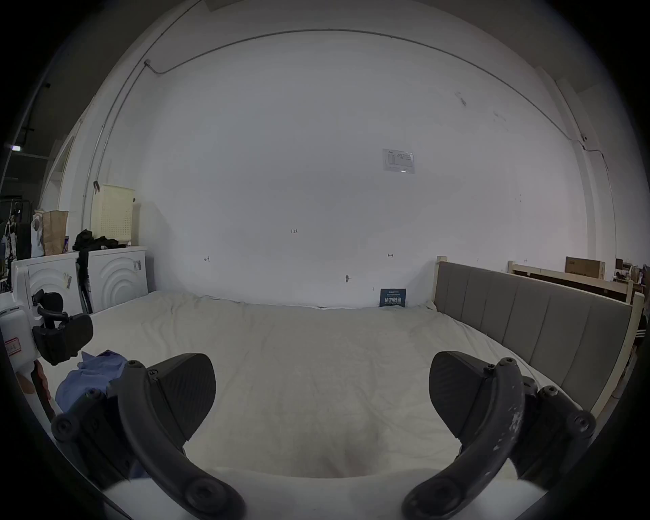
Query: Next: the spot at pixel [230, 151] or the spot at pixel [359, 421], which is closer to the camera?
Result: the spot at pixel [359, 421]
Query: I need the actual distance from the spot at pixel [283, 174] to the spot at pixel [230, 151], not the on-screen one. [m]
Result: 0.469 metres
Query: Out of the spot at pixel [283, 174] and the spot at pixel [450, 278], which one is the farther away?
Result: the spot at pixel [283, 174]
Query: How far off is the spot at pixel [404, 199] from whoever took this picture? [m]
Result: 1.136 metres
